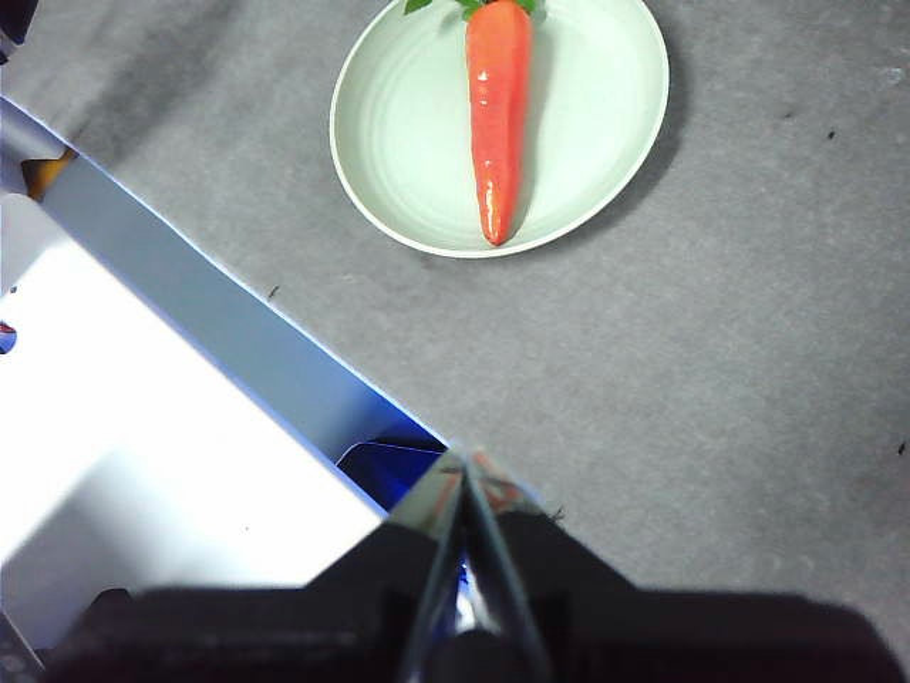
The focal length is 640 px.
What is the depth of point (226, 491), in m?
0.37
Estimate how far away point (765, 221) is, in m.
0.34
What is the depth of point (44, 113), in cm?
48.8
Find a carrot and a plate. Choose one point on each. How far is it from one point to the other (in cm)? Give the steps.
Carrot: pixel (498, 114), depth ≈ 36.1 cm
Plate: pixel (597, 106), depth ≈ 37.6 cm
Gap across the image ≈ 6.0 cm
Depth gap = 37.6 - 36.1 = 1.5 cm
Total distance = √(gap across the image² + depth gap²) = √(6.0² + 1.5²) = 6.2 cm
